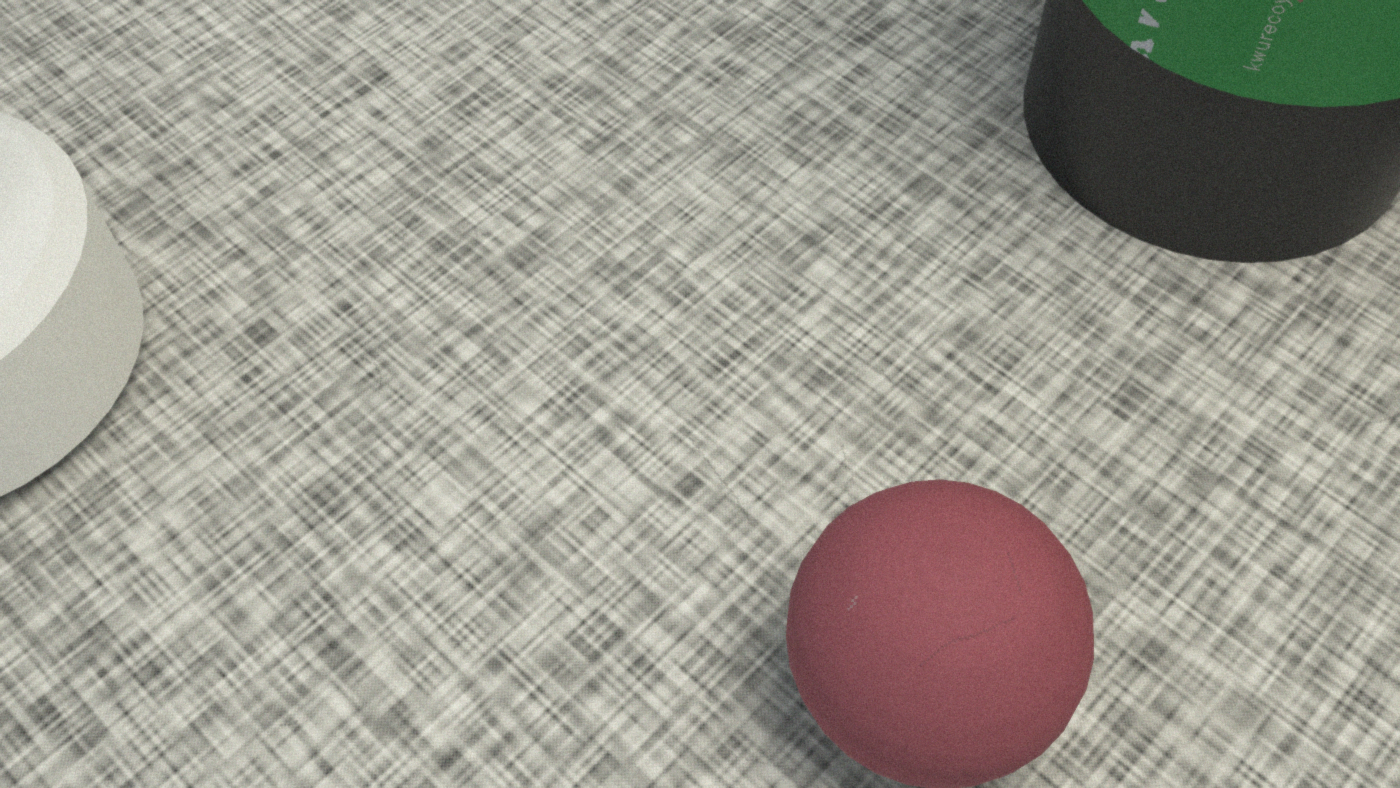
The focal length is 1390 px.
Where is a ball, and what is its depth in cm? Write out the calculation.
Location: (940, 634)
Opposite edges: (786, 633), (1093, 633)
Size in the image = 1093 - 786 = 307 px
Real size ≈ 4.1 cm
Distance = focal length · real size / size in the image = 1390 · 4.1 / 307 = 18.6 cm
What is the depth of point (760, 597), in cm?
22.4
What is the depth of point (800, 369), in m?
0.250
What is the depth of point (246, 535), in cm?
23.2
